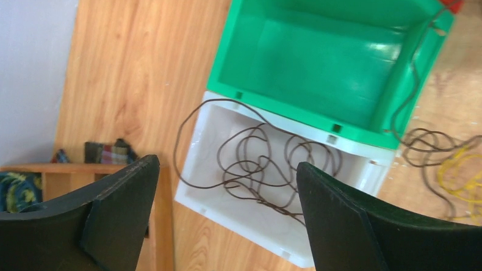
TCP lateral offset to the white bin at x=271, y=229 (inches): 1.7 right
forward distance from fingertips along the tool axis to the white bin (inches): 0.4
